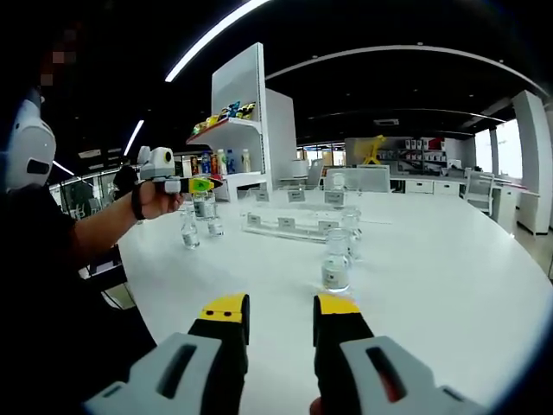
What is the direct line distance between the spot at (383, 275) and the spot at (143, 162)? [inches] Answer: ~19.9 in
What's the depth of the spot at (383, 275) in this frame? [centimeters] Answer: ~25.6 cm
